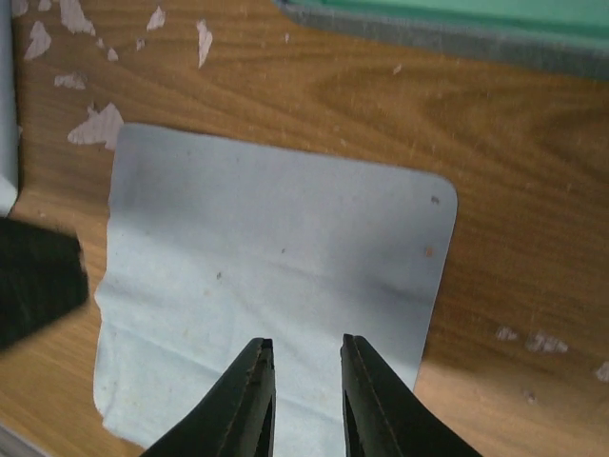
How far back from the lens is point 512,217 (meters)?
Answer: About 0.106 m.
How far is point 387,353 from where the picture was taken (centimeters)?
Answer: About 12.3 cm.
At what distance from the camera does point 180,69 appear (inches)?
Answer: About 5.5 in.
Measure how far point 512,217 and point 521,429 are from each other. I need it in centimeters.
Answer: About 6.4 cm.
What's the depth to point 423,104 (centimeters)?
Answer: About 11.1 cm.
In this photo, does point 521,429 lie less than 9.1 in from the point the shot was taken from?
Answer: Yes.
